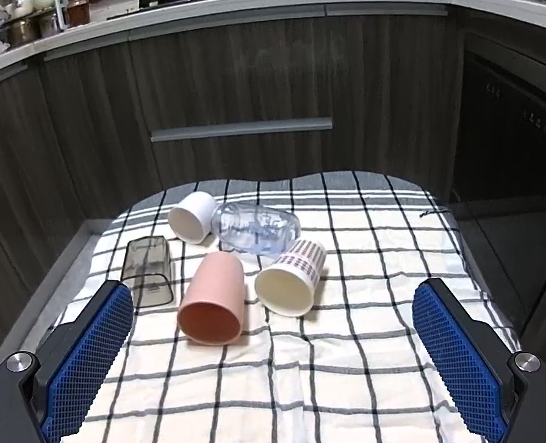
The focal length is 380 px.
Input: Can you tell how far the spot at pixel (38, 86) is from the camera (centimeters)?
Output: 105.5
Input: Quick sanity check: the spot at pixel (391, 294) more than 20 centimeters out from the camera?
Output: Yes.
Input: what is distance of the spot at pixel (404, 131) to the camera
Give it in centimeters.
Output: 109.7
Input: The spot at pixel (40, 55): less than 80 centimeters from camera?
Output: No.
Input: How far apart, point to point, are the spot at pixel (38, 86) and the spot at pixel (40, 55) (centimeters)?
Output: 10.8
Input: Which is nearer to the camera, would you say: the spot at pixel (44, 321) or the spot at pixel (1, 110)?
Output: spot at pixel (1, 110)
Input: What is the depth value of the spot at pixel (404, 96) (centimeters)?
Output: 103.1
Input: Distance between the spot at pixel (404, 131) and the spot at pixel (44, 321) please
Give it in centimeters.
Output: 134.2
